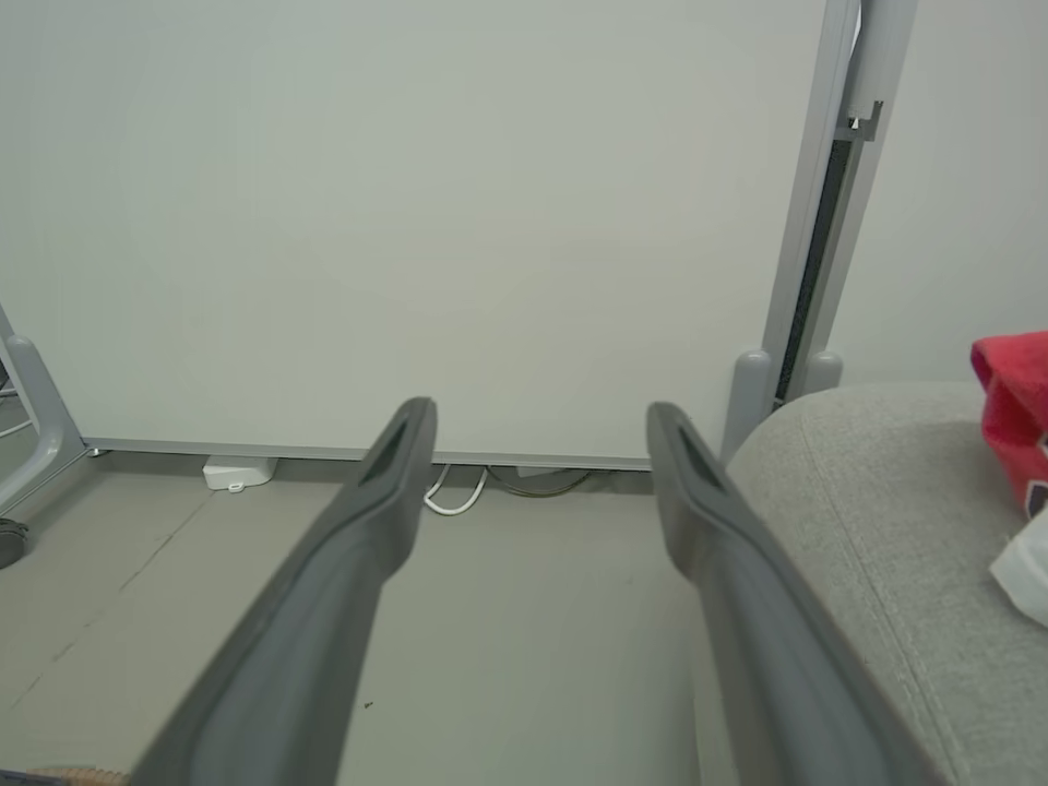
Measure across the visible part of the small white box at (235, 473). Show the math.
Actual span ≈ 9.7 cm
Edge pixels: (203, 473), (272, 475)
Span in pixels = √((272 - 203)² + (475 - 473)²) = 69 px
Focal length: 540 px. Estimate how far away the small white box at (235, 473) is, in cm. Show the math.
Distance from the camera = focal length × actual span / span in pixels = 540 × 9.7 / 69 = 75.9 cm
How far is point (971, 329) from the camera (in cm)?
58.4
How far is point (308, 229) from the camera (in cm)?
59.0
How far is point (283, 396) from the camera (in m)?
0.707
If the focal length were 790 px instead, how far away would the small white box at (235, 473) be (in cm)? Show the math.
Distance from the camera = focal length × actual span / span in pixels = 790 × 9.7 / 69 = 111.1 cm
